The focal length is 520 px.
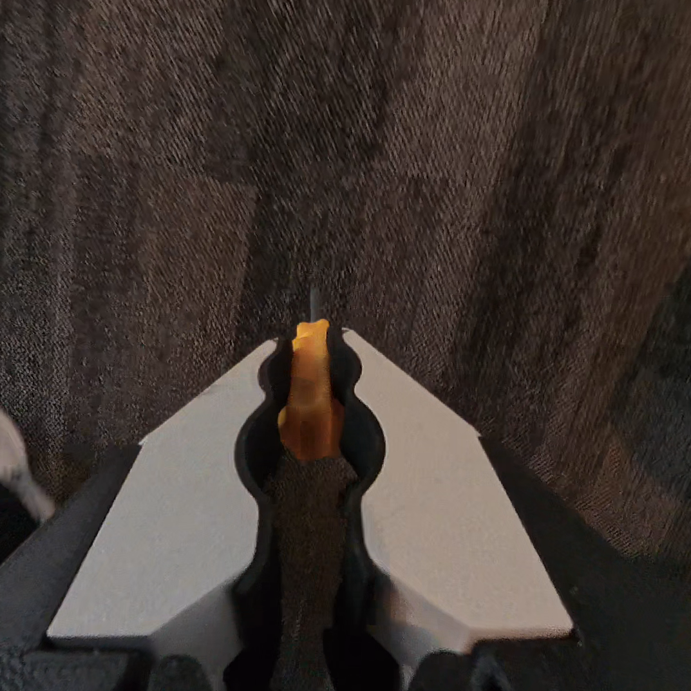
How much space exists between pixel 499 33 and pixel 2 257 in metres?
0.741

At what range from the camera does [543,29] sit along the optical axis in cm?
67.3

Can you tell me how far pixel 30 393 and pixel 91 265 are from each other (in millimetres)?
234

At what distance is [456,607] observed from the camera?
0.214 ft

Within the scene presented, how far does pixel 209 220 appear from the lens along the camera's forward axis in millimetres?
731

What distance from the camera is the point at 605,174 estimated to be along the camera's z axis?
70.3cm

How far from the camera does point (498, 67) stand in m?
0.683

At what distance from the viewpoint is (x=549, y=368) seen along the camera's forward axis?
755mm

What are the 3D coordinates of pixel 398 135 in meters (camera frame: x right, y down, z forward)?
(0.066, -0.267, 0.702)

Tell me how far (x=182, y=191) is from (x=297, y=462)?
1.407 feet

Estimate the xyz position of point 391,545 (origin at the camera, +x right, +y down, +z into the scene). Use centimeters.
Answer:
(0.6, 3.0, 7.4)

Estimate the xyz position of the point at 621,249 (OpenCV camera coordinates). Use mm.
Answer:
(363, -121, 720)

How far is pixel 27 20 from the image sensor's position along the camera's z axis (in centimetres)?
69.2

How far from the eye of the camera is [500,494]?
83 millimetres

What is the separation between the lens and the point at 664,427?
0.766 metres
